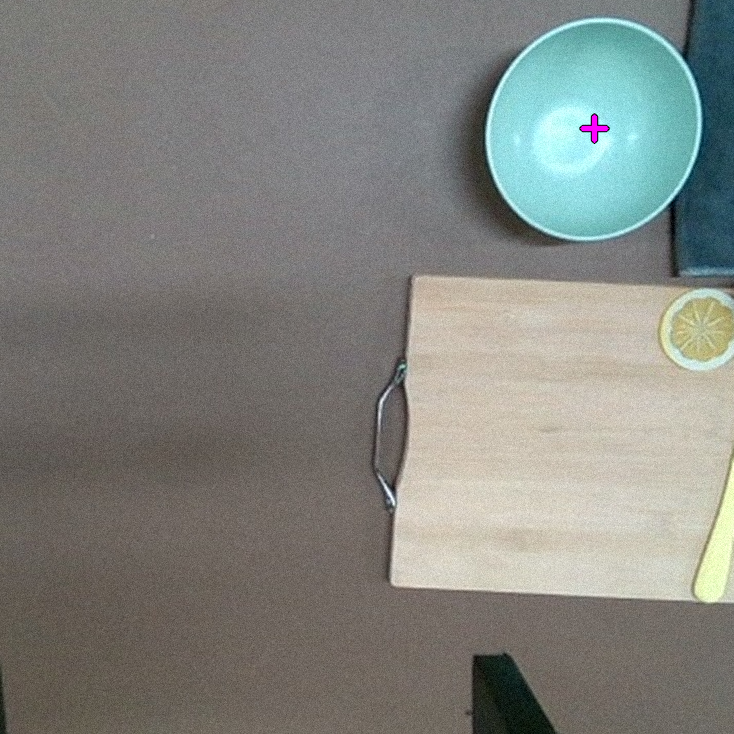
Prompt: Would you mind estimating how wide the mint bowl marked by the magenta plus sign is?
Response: 5.2 inches

